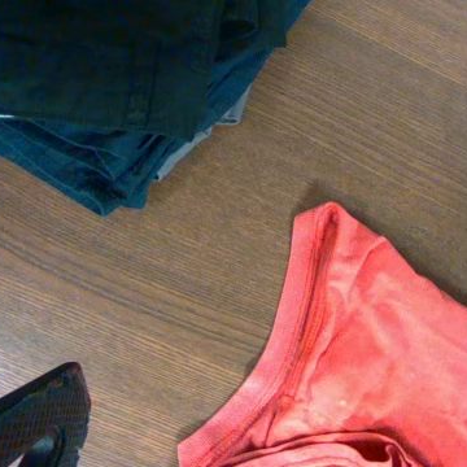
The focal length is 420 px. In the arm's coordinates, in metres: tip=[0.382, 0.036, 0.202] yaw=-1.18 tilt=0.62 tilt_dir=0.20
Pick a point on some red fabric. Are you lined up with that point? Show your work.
Red fabric: at (365, 393)
Spot straight below the gripper: (252, 326)
Gap right in the picture ≈ 0.081 m
Gap up in the picture ≈ -0.047 m
Picture right, in the arm's axes = (cos(yaw), sin(yaw)) = (cos(-1.18), sin(-1.18)) = (0.381, -0.925)
Picture up, in the arm's axes = (-sin(yaw), cos(yaw)) = (0.925, 0.381)
Move = gap right * picture right + gap up * picture up = 0.081 * (0.381, -0.925) + (-0.047) * (0.925, 0.381) = (-0.013, -0.093) m
New position = tip + move = (0.382, 0.036) + (-0.013, -0.093) = (0.369, -0.057) m
Length of the move = sqrt((-0.013)^2 + (-0.093)^2) = 0.094 m
Lined up (within 0.02 m)? 0.094 >= 0.02, so no
